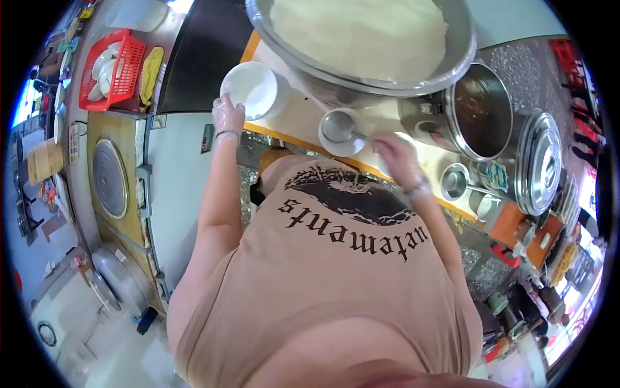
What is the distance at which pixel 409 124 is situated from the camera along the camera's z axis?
0.65m

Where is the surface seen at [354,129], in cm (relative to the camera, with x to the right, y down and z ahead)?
(16.0, -24.3, 66.9)

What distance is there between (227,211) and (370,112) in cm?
58.1

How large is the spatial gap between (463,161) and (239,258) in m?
0.92

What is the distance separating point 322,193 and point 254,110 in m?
0.40

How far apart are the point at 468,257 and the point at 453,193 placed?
1.57m

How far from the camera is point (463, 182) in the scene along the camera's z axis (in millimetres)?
726

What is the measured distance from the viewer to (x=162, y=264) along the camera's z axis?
2.894ft

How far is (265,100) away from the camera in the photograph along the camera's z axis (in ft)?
1.63

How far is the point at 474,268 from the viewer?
1.60 metres

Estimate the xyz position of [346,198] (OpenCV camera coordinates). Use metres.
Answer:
(0.046, 0.002, 0.248)

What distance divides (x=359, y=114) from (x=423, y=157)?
0.34 m

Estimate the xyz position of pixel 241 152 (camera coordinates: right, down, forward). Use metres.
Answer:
(-0.505, -0.329, 1.381)

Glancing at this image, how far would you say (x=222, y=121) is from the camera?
1.285 feet

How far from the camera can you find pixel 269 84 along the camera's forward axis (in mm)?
481

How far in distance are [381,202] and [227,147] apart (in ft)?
1.02

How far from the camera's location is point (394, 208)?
251 millimetres

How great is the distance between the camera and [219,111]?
393 millimetres
